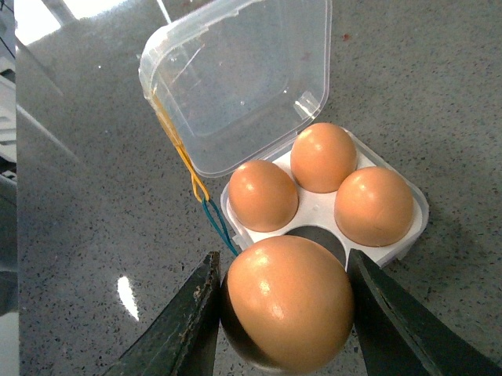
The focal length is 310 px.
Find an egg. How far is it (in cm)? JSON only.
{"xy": [288, 309], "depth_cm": 7.9}
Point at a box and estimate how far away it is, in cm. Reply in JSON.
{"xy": [201, 74], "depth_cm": 17.7}
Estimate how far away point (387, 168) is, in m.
0.169
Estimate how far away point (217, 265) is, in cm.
9.2
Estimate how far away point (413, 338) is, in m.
0.064
